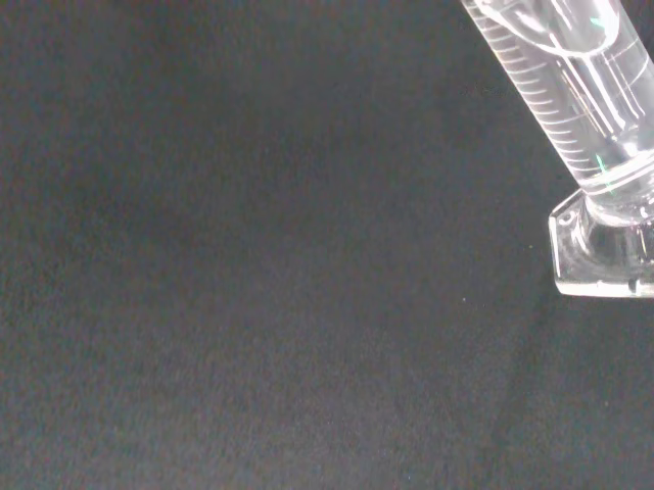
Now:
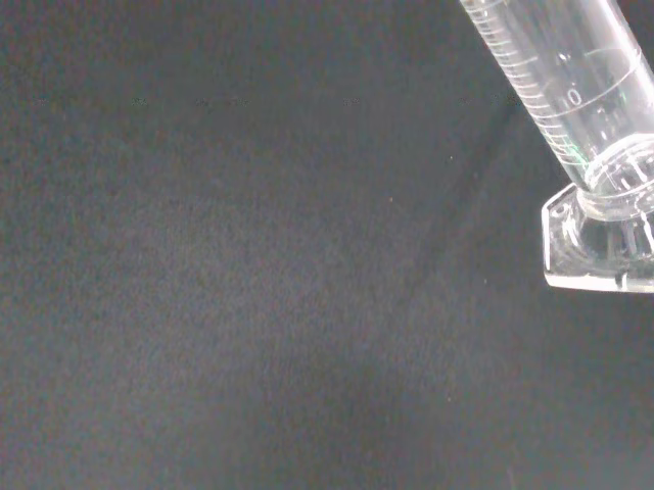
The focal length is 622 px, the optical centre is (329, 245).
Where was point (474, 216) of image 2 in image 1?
[574, 320]
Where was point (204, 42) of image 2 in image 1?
[242, 144]
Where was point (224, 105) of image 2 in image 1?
[264, 205]
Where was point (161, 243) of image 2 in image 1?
[201, 359]
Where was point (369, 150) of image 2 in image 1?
[428, 244]
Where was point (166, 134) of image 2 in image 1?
[204, 238]
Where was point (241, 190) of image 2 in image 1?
[287, 295]
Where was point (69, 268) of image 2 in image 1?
[102, 391]
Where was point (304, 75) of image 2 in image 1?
[346, 168]
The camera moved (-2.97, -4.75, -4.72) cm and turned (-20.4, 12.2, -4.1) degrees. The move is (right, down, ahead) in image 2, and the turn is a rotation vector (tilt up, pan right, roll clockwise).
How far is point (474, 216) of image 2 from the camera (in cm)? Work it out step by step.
In image 1: (574, 320)
Lens distortion: small
Corrected for the turn = (574, 320) rotated by (20.4, -12.2, 4.1) degrees = (435, 109)
Disparity in y = 109 - 216 = -107 px
Pixels from centre = 109 - 245 = -136 px
Depth = (focal length * move down - pixels from centre * move ahead) / disparity = (622 * (-4.75) - (-136) * (-4.72)) / (-107) = (-2954.5 - 641.92) / (-107) = -3596.42 / (-107) = 33.6 cm
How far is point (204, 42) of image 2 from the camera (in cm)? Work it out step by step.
In image 1: (242, 144)
Lens distortion: small
Corrected for the turn = (242, 144) rotated by (20.4, -12.2, 4.1) degrees = (94, -137)
Disparity in y = -137 - 42 = -179 px
Pixels from centre = -137 - 245 = -382 px
Depth = (focal length * move down - pixels from centre * move ahead) / disparity = (622 * (-4.75) - (-382) * (-4.72)) / (-179) = (-2954.5 - 1803.04) / (-179) = -4757.54 / (-179) = 26.6 cm
